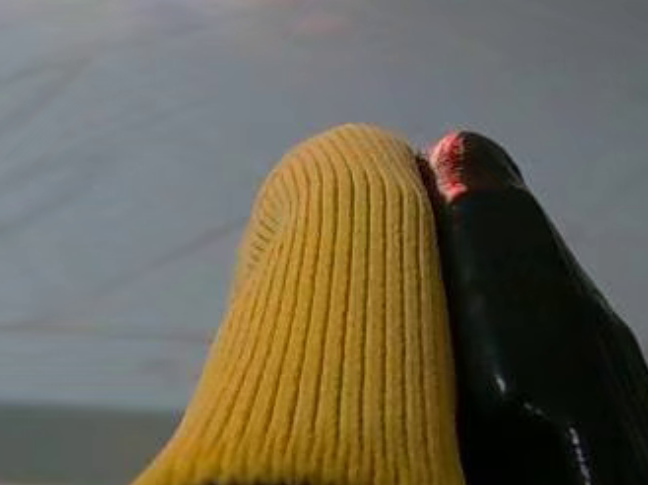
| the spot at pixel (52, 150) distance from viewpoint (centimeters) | 39.4 |
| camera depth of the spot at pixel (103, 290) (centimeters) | 29.9 |
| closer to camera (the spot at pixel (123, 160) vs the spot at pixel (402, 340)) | spot at pixel (402, 340) |
